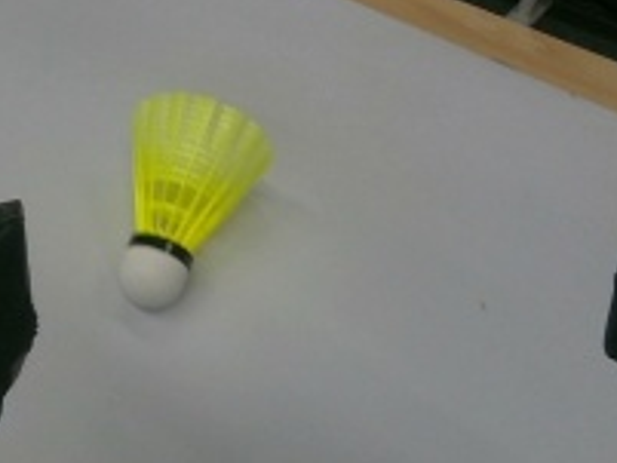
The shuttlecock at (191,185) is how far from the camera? 261 mm.
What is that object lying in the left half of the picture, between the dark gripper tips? A yellow shuttlecock
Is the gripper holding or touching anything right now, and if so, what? Nothing
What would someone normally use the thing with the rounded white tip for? Playing badminton
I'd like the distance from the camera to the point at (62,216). 287 mm.
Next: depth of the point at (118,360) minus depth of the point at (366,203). -76 mm.
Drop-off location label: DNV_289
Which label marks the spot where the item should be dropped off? The drop-off location label is DNV_289.
